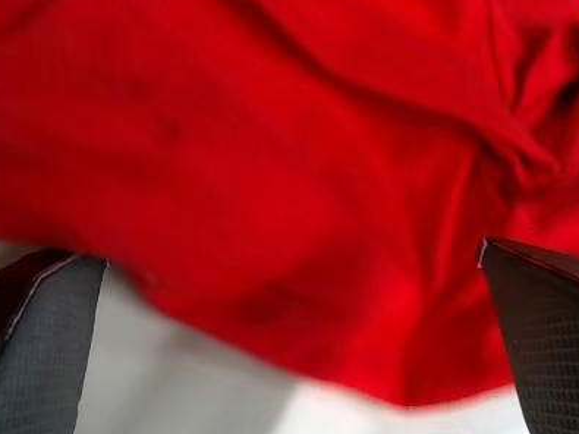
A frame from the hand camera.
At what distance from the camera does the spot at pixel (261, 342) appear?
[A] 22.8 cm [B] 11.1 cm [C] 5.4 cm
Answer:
[B] 11.1 cm
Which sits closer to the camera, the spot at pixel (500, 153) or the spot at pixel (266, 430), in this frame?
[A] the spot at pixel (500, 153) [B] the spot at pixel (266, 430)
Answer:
[B] the spot at pixel (266, 430)
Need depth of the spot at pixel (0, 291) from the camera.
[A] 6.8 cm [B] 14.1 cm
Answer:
[A] 6.8 cm
